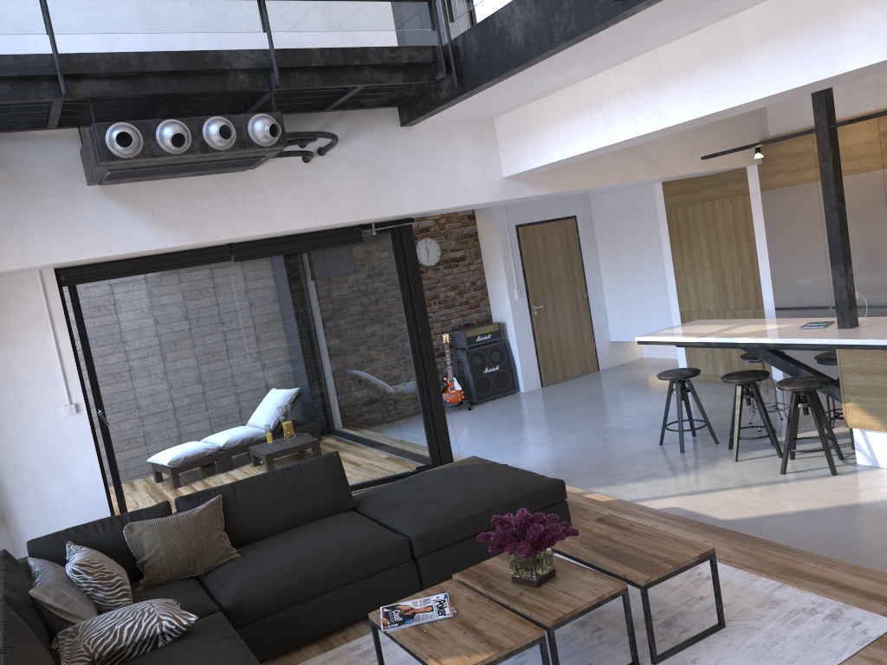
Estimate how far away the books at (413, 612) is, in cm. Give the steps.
Opposite edges: (380, 620), (450, 603)
True size: about 28.5 cm
Size in the image = sqrt((450 - 380)^2 + (620 - 603)^2) = 72 px
Focal length: about 770 px
Depth = focal length * true size / size in the image = 770 * 28.5 / 72 = 304.8 cm
